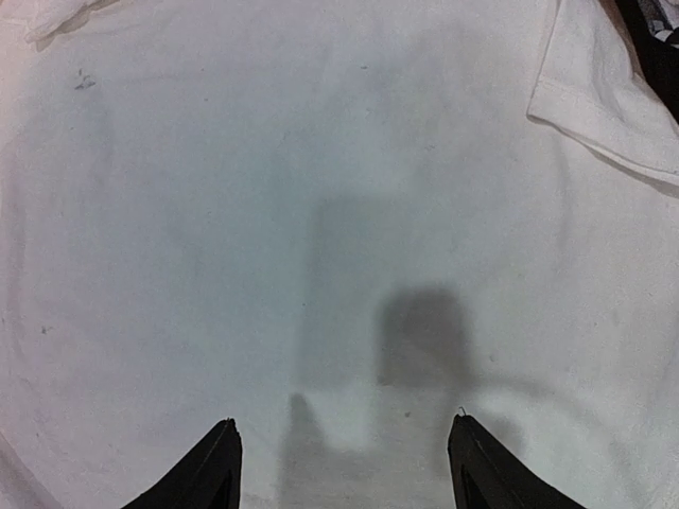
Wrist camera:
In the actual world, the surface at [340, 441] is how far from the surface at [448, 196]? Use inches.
5 inches

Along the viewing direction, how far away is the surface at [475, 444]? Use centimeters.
7 centimeters

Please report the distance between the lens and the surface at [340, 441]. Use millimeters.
150 millimeters

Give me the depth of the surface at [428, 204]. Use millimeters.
155 millimeters

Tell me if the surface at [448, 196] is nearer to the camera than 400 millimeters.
Yes

